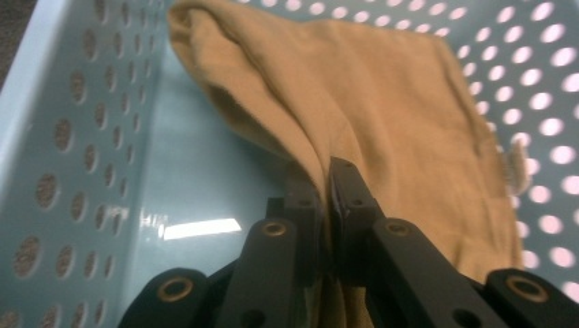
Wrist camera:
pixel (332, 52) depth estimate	175 millimeters
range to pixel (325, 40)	179 millimeters
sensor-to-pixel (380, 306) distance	67 millimeters
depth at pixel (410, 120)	170 millimeters
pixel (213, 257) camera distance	139 millimeters
